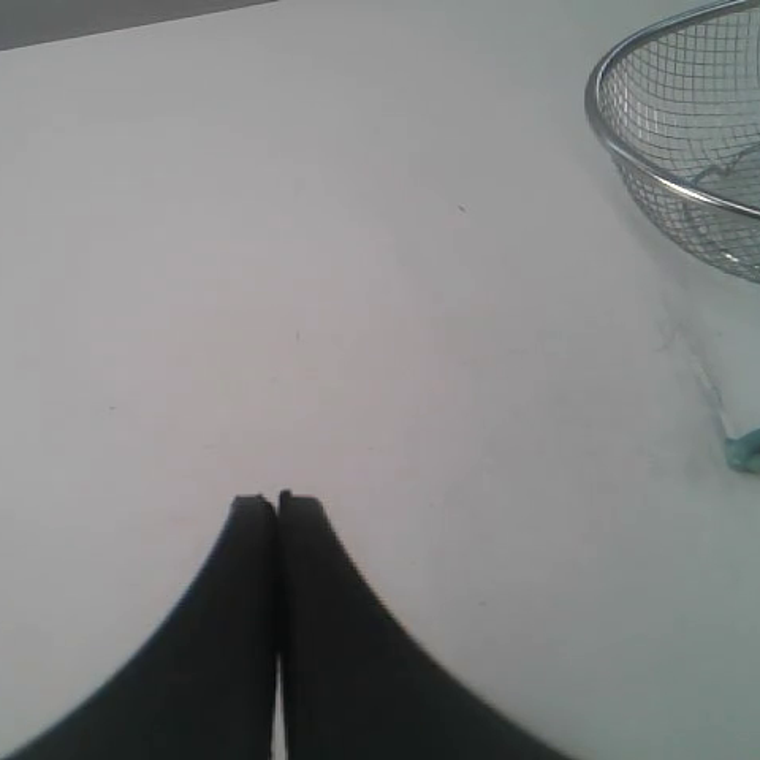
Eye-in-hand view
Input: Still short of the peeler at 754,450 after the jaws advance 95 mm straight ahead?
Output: Yep.
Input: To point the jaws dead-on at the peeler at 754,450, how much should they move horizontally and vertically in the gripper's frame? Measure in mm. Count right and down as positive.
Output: [165, 56]
